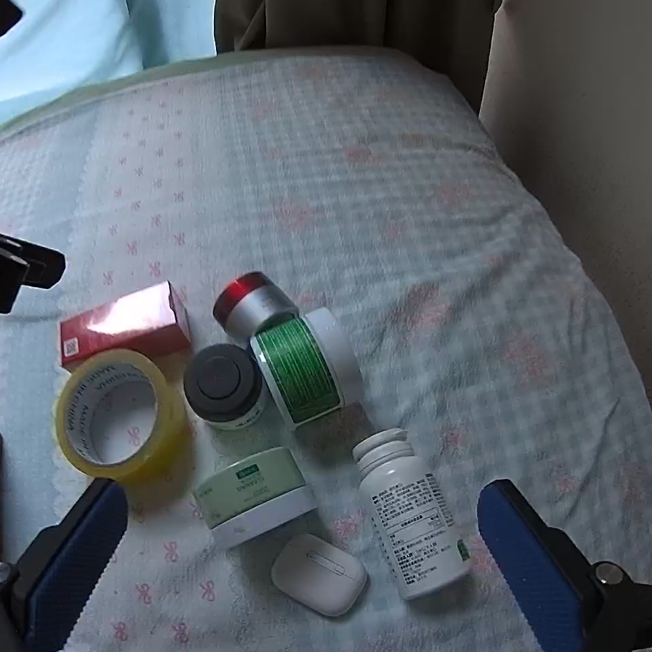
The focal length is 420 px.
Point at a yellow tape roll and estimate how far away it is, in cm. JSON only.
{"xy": [120, 420], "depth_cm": 30.8}
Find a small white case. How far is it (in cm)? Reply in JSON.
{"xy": [316, 573], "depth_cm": 24.2}
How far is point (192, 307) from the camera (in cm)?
34.4
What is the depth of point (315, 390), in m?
0.253
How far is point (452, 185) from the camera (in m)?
0.394
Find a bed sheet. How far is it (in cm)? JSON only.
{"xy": [346, 175], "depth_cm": 39.7}
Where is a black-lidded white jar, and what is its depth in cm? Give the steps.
Location: (222, 380)
Opposite edges: (209, 347), (239, 429)
Size in pixels = √((239 - 209)² + (429 - 347)²) = 87 px
Physical size ≈ 6.0 cm
Depth = focal length · physical size / size in pixels = 420 · 6.0 / 87 = 29.0 cm
